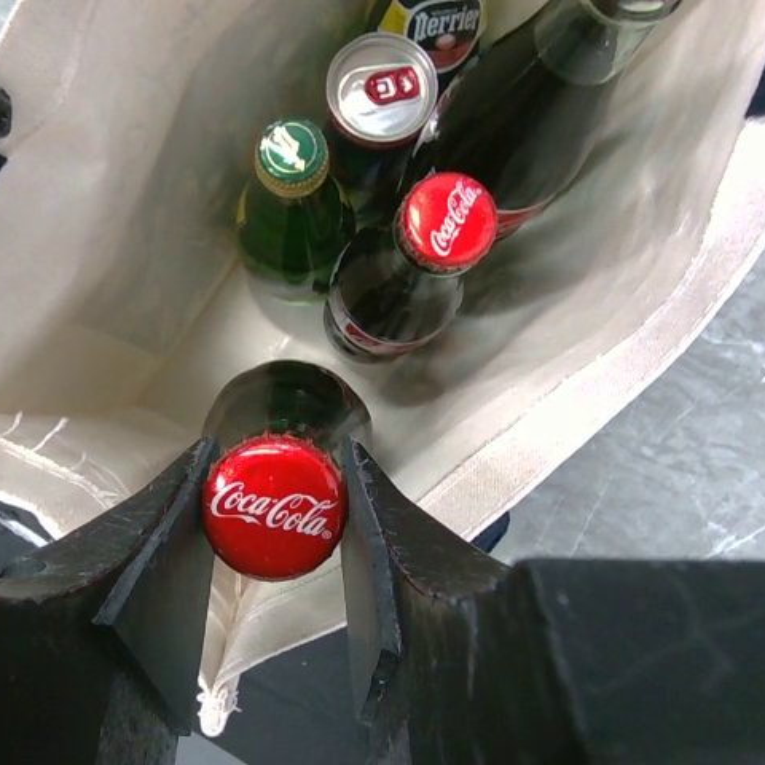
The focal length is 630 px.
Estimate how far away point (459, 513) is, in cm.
16.9
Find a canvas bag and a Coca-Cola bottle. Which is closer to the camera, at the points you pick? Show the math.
Canvas bag: at (39, 373), depth: about 24.4 cm
Coca-Cola bottle: at (513, 126), depth: about 21.0 cm
Depths: 21.0 < 24.4
Closer: Coca-Cola bottle
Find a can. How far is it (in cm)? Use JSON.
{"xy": [381, 78], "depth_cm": 28.7}
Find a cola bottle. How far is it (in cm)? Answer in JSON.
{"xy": [396, 282], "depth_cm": 22.1}
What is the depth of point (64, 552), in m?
0.08
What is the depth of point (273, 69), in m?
0.30
